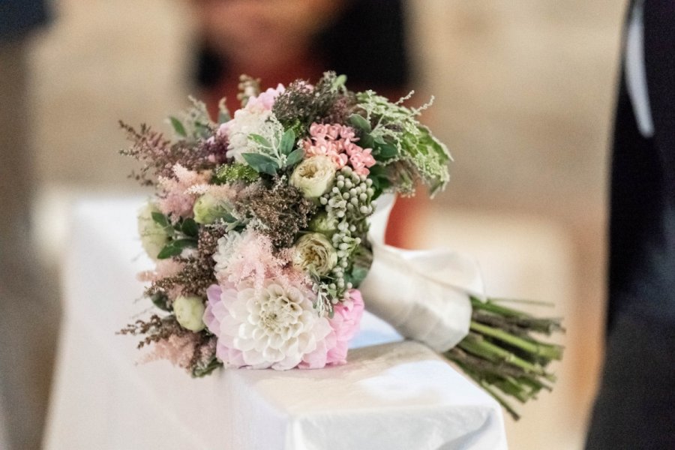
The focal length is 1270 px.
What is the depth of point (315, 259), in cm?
93.1
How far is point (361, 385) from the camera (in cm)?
91.8
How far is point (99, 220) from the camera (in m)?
1.39
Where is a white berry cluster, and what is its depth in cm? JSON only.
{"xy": [349, 224], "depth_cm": 95.1}
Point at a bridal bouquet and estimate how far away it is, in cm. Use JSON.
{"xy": [310, 241], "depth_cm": 93.1}
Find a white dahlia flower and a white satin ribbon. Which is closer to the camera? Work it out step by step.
White dahlia flower: pixel (267, 325), depth ≈ 93.1 cm
White satin ribbon: pixel (419, 287), depth ≈ 106.0 cm
Depths: 93.1 < 106.0
Closer to the camera: white dahlia flower
